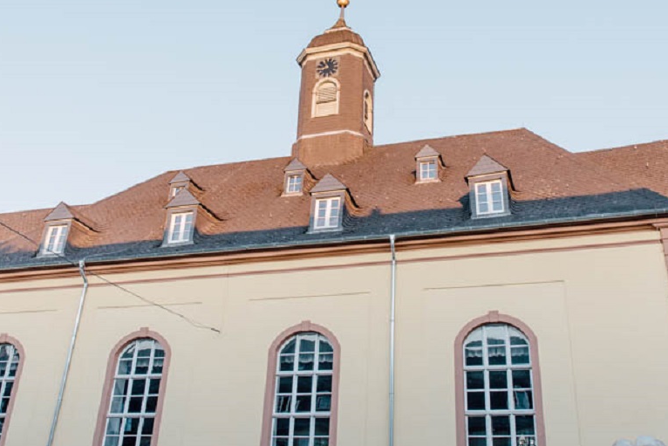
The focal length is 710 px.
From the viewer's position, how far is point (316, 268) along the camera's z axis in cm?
1553

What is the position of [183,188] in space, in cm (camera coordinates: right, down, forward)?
(-405, -95, 1909)

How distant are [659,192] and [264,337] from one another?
992cm

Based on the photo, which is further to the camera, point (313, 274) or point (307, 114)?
point (307, 114)

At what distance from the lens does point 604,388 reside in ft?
41.3

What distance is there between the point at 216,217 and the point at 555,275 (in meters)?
8.61

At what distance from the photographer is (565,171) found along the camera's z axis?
15824 millimetres

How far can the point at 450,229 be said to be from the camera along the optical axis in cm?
1443

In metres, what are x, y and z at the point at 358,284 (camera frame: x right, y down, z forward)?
(0.53, 1.29, 15.05)

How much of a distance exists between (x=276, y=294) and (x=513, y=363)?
5258 mm

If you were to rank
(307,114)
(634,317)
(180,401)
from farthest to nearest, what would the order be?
(307,114) → (180,401) → (634,317)

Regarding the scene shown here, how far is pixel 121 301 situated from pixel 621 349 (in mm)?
10988

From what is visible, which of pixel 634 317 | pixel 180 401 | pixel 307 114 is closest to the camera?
pixel 634 317

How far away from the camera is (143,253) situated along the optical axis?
1729cm

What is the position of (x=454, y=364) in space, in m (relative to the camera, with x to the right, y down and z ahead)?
(2.33, 2.71, 13.71)

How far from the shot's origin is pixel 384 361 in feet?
46.3

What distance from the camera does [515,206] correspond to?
15.1m

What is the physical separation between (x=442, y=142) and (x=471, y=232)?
6026 millimetres

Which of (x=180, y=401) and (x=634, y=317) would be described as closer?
(x=634, y=317)

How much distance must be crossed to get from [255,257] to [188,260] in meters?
1.68

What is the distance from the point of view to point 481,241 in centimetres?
1448

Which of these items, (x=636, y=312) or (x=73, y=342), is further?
(x=73, y=342)

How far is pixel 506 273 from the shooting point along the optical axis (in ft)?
46.5
